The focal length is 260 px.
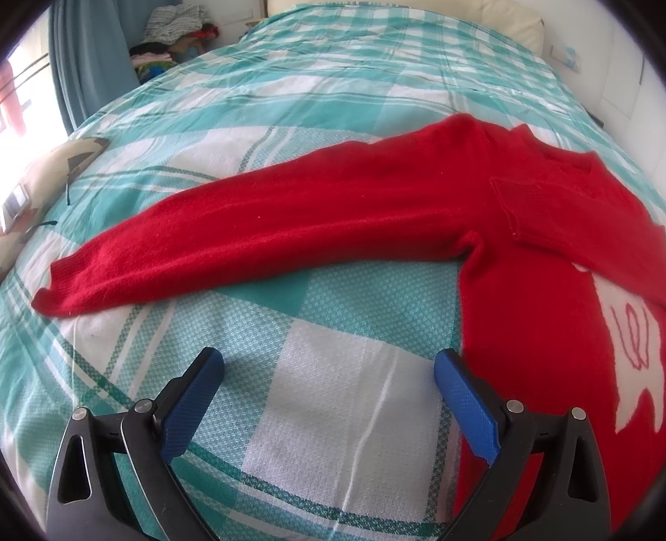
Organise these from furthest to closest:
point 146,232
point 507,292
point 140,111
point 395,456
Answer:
point 140,111 > point 146,232 > point 507,292 > point 395,456

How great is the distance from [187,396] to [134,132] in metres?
0.428

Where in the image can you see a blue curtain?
(88, 58)

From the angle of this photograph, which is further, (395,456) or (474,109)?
(474,109)

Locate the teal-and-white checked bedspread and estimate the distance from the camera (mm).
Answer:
[330, 397], 91 mm

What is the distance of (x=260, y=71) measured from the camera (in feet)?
1.186

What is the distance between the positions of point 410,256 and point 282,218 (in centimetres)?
7.3

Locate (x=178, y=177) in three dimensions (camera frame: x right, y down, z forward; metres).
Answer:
(-0.127, -0.078, 0.181)

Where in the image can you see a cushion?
[49, 172]

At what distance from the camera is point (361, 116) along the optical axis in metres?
0.214

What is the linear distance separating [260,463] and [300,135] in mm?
227

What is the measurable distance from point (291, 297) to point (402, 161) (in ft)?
0.429

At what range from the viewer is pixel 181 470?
7.5 centimetres

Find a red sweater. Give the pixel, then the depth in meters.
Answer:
(521, 257), 0.124 meters

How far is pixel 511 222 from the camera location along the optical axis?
13.8 centimetres

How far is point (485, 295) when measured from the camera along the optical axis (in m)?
0.113

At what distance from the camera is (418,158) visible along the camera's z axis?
17.9cm

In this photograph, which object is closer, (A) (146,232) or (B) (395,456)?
(B) (395,456)

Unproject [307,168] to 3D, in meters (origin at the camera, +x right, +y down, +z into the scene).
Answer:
(-0.017, -0.072, 0.175)

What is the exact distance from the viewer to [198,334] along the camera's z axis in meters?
0.110

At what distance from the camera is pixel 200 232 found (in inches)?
5.51
